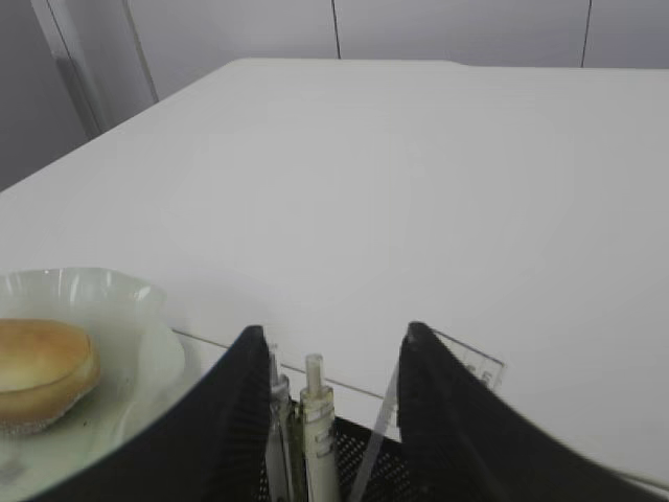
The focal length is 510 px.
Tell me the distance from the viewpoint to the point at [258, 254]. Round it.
0.44 m
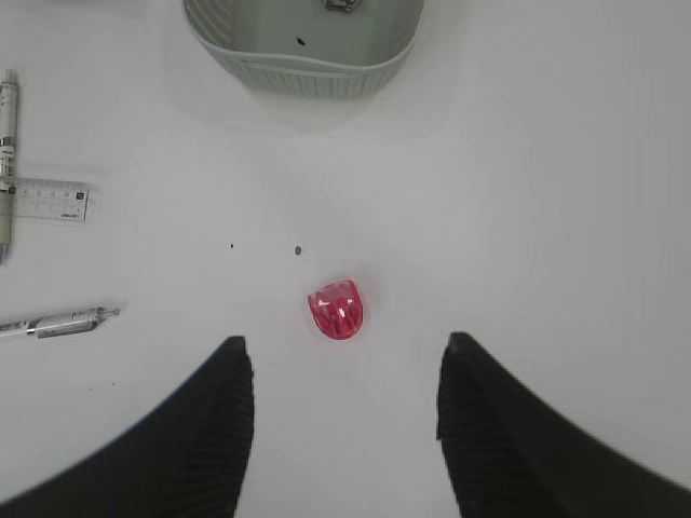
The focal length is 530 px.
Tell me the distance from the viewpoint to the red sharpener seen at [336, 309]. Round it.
0.38 m
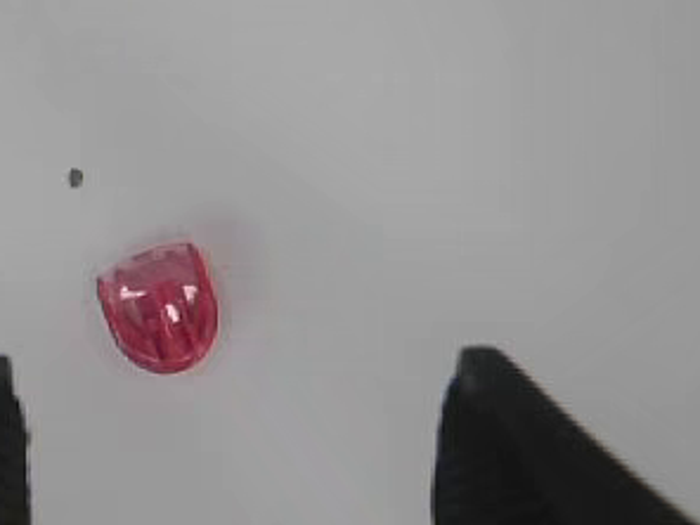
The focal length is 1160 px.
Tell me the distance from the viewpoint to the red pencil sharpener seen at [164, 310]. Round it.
0.38 m
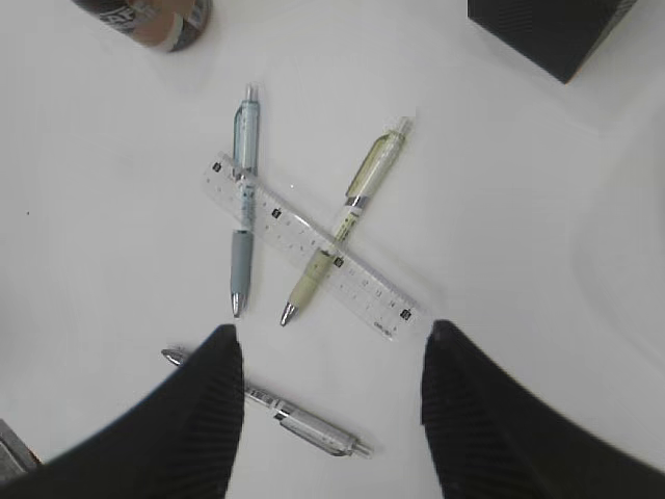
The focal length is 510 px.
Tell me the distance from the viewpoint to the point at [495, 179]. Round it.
0.30 m
